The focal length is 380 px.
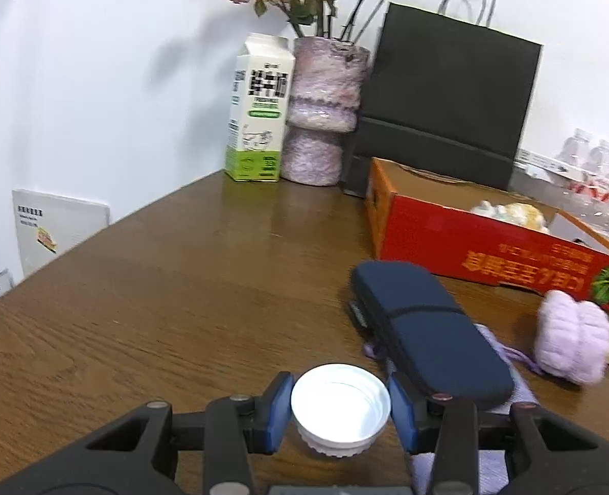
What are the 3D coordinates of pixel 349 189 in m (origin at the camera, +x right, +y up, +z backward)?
(0.071, 0.092, -0.599)

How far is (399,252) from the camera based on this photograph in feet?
1.16

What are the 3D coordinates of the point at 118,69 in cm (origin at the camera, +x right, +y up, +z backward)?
(-42.4, 40.8, -72.0)

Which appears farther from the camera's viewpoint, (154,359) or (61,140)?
(61,140)

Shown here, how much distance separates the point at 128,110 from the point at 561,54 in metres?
0.89

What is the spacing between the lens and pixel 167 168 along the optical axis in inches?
30.72

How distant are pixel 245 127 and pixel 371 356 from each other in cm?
42.2

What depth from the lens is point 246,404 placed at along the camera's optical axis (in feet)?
0.34

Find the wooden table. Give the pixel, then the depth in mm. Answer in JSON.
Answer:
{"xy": [139, 304], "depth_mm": 248}

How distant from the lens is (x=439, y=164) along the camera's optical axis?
21.85 inches

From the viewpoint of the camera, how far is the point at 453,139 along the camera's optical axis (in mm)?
539

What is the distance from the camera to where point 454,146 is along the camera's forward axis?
540 mm

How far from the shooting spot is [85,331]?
21.1 centimetres

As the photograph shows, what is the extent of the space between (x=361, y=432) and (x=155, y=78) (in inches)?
31.84

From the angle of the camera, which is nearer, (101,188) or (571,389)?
(571,389)

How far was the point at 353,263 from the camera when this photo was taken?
14.20 inches

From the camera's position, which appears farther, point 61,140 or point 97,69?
point 61,140

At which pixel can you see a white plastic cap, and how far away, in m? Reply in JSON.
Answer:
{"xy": [340, 406], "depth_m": 0.130}

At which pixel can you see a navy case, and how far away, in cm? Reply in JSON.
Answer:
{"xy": [425, 330], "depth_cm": 21.1}

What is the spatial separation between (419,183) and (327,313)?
34.5cm
